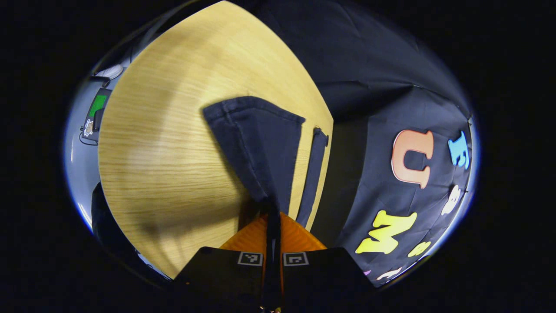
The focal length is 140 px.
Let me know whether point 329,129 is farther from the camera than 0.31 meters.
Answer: yes
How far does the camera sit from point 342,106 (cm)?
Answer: About 64.3 centimeters.
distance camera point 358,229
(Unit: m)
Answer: Roughly 0.545 meters.
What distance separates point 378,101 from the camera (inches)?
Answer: Looks like 20.1 inches.
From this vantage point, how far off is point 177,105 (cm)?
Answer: Roughly 7.3 centimeters.
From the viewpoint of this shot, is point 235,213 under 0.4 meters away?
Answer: yes
